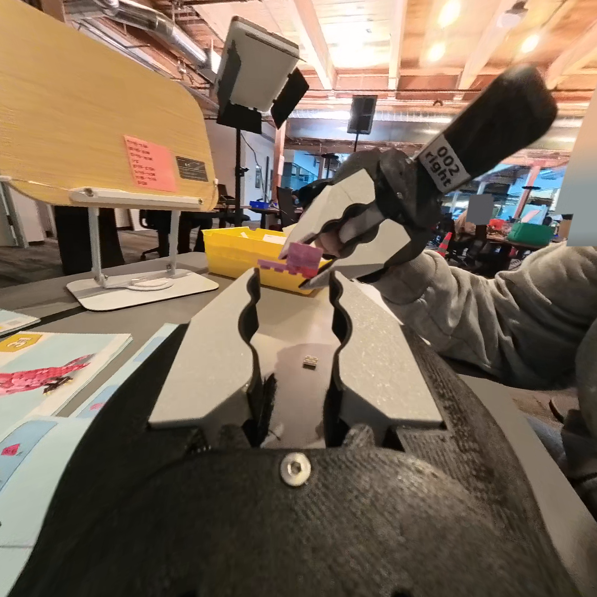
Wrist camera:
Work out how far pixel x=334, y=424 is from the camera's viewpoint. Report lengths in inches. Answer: 9.1 in
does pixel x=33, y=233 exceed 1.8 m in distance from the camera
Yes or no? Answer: yes
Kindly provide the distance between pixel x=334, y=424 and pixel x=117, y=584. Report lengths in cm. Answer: 21.5 cm
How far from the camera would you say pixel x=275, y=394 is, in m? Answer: 0.258 m
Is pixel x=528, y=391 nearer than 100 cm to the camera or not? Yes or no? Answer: no
